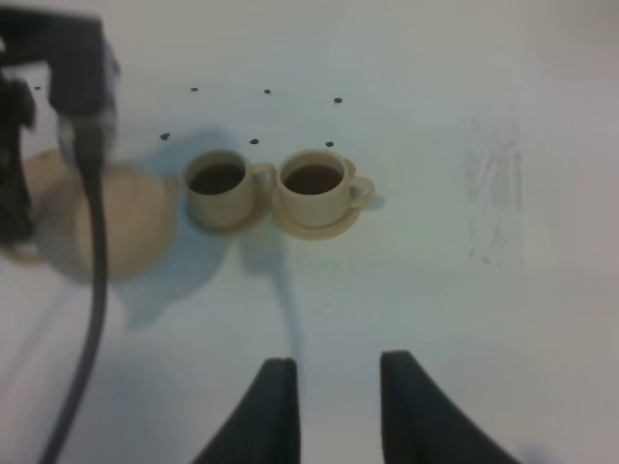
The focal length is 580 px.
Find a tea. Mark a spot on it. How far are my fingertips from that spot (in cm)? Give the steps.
Where the fingertips would meet: pixel (330, 385), depth ≈ 12.0 cm
Tea: pixel (311, 178), depth ≈ 42.2 cm
Ahead = object depth − fingertip depth = 42.2 − 12.0 = 30.2 cm
Right of the fingertips ≈ -0.1 cm
Down from the fingertips ≈ -7.2 cm
Total distance = √(ahead² + right² + down²) = √(30.2² + (-0.1)² + (-7.2)²) = 31.0 cm
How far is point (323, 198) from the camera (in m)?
0.391
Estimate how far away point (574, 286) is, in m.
0.373
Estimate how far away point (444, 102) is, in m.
0.501
